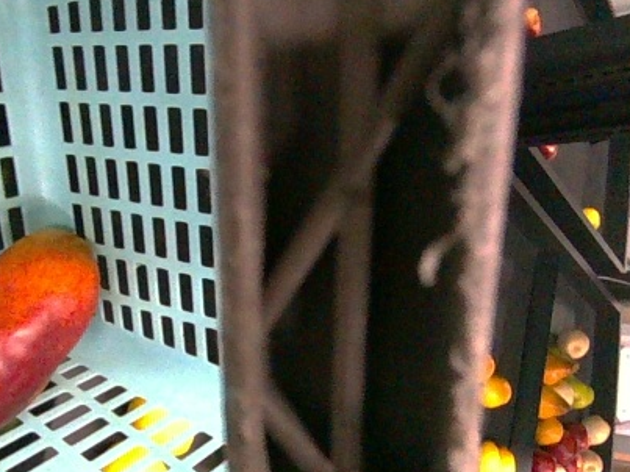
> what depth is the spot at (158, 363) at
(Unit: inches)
~12.4 inches.
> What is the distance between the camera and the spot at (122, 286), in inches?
~12.8 inches.
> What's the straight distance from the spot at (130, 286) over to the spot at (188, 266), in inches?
~1.9 inches.
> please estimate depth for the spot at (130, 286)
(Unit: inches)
~12.7 inches.
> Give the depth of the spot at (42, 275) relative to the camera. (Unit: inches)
~11.4 inches.
